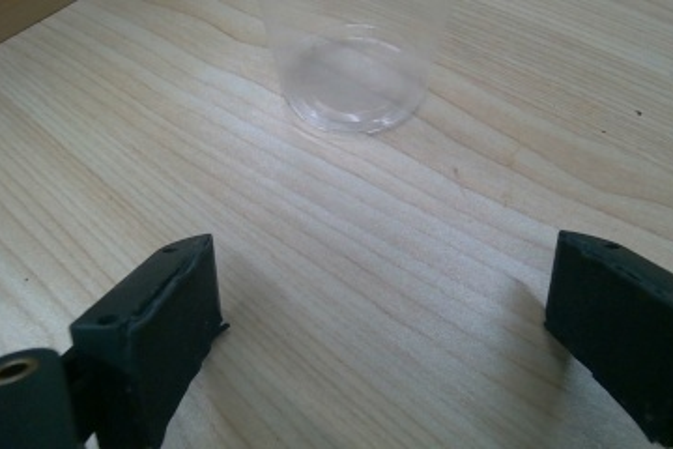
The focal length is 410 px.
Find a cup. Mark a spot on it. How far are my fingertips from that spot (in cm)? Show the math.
Where the fingertips would meet: at (379, 248), depth ≈ 11.2 cm
Cup: at (352, 45), depth ≈ 12.9 cm
Forward = object depth - fingertip depth = 12.9 - 11.2 = 1.7 cm
Right of the fingertips ≈ -0.7 cm
Down from the fingertips ≈ -6.3 cm
Total distance = √(forward² + right² + down²) = √(1.7² + (-0.7)² + (-6.3)²) = 6.6 cm
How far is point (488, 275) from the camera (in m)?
0.106
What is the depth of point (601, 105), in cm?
13.4
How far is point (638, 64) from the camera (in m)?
0.144
